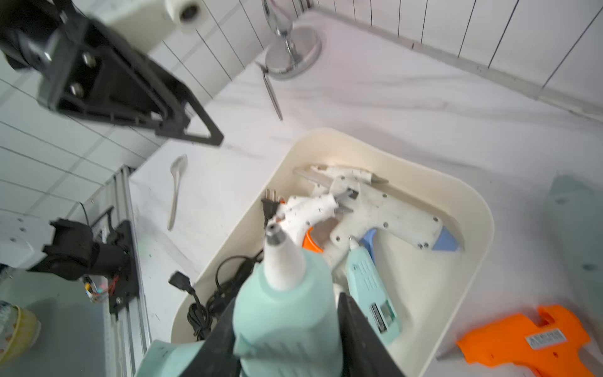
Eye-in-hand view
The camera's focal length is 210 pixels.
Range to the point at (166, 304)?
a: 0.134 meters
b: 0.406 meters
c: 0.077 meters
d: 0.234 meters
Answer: b
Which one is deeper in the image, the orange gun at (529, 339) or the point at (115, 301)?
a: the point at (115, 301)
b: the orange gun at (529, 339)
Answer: a
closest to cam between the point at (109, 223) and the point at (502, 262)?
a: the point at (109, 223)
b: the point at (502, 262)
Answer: b
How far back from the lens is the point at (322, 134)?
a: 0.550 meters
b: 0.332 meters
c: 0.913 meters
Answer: b
